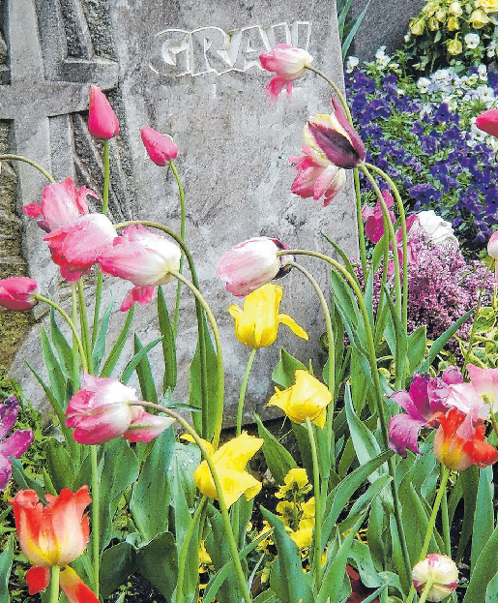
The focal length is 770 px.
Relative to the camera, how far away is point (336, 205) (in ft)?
6.52

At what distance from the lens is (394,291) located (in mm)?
2121

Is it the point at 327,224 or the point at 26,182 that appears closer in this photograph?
the point at 26,182

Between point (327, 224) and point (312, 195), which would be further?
point (327, 224)

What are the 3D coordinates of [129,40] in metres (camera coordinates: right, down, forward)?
(-0.25, -0.55, 1.62)

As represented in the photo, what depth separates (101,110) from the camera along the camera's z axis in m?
1.12

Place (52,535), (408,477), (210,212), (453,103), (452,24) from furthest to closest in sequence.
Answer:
(452,24) → (453,103) → (210,212) → (408,477) → (52,535)

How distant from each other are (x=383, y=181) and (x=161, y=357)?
1454mm

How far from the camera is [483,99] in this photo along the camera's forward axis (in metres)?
3.41

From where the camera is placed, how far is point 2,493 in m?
1.58

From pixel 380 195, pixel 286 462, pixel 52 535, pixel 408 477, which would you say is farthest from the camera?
pixel 286 462

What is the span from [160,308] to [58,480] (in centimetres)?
35

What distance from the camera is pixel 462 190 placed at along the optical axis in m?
2.98

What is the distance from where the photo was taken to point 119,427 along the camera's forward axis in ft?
2.43

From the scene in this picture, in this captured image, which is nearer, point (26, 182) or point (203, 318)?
point (203, 318)

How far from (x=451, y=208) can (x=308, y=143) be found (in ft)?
6.42

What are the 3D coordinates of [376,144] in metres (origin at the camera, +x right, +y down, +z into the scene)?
(0.52, -0.63, 3.11)

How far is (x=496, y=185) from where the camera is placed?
275cm

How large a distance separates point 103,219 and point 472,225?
232cm

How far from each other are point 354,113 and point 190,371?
2.08 metres

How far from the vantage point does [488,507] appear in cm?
115

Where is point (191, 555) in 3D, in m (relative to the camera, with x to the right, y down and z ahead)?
(-0.08, 0.34, 1.04)

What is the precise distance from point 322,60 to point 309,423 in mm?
1208
